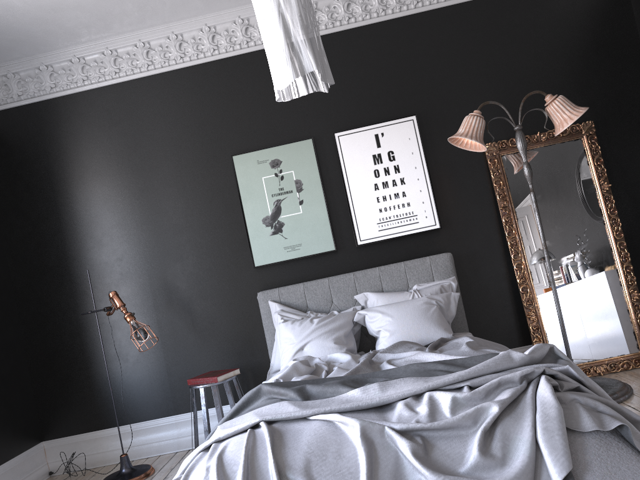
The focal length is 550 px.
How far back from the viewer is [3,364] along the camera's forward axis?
4.94 meters

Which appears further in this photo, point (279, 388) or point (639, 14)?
point (639, 14)

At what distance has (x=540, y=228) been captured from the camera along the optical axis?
14.3ft

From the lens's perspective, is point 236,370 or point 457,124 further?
point 457,124

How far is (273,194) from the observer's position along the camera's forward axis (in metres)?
5.13

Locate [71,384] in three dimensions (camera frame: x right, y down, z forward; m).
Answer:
(-2.36, 1.27, 5.25)

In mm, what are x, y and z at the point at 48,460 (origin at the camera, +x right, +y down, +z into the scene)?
(-2561, 1979, 5227)

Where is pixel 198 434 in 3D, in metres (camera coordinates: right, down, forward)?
(-1.13, 1.70, 5.14)

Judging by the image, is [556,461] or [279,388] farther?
[279,388]

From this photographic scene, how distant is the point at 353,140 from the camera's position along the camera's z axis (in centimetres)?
509

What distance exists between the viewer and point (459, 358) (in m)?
3.08

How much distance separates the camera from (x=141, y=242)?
5242 mm

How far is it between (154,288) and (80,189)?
1188 millimetres

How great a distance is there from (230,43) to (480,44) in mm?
2316

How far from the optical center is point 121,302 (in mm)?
4503

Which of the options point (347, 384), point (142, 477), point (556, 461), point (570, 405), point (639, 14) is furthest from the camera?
point (639, 14)

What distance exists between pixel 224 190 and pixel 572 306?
329cm

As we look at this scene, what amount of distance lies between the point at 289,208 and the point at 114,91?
79.9 inches

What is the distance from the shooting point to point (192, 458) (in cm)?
278

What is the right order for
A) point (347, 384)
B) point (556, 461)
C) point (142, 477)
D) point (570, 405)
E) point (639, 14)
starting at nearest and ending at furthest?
point (556, 461), point (570, 405), point (347, 384), point (142, 477), point (639, 14)

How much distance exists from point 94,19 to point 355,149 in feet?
8.36

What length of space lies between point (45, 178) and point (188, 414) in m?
2.63

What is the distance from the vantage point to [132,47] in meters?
5.21
